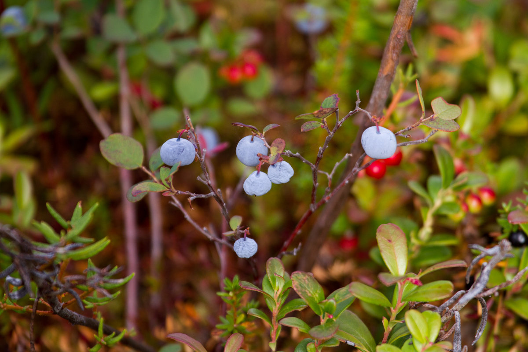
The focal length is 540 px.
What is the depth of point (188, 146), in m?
0.136
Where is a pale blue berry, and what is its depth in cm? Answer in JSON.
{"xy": [378, 142], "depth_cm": 13.1}
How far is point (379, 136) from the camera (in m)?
0.131
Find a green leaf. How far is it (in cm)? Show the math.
Location: (393, 248)
Opposite edges: (386, 224), (400, 275)
Size in the image = √((400 − 386)² + (275 − 224)²) = 53 px
Actual size ≈ 1.4 cm
Depth = focal length × actual size / size in the image = 540 × 1.4 / 53 = 14.3 cm
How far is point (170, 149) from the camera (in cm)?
13.5
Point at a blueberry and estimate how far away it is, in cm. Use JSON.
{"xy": [177, 152], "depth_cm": 13.5}
